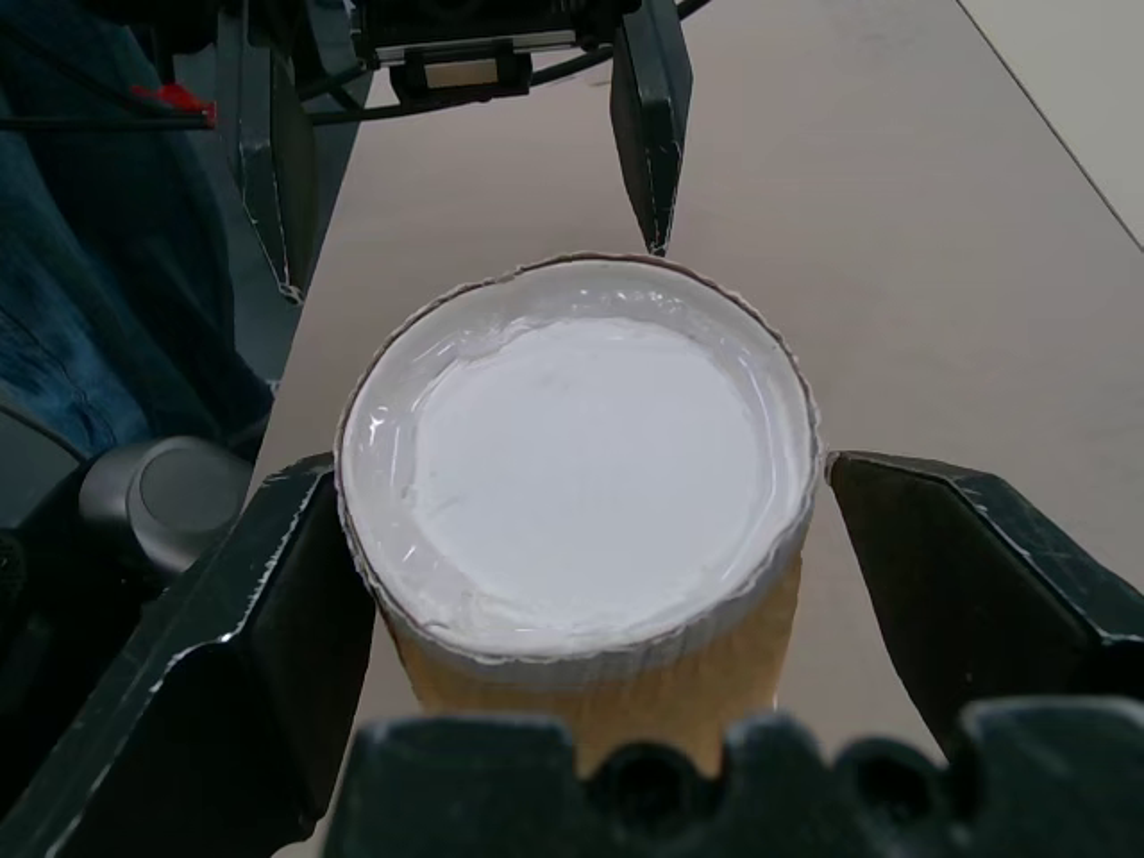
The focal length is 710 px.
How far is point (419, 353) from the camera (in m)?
0.084
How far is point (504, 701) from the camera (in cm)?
6.9
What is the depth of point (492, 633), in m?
0.064
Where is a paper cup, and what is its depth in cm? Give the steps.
Location: (578, 451)
Endpoints: (337, 464), (800, 545)
Span in the image = √((800 − 337)² + (545 − 464)²) = 470 px
Physical span ≈ 4.8 cm
Distance from the camera = focal length × physical span / span in the image = 710 × 4.8 / 470 = 7.3 cm
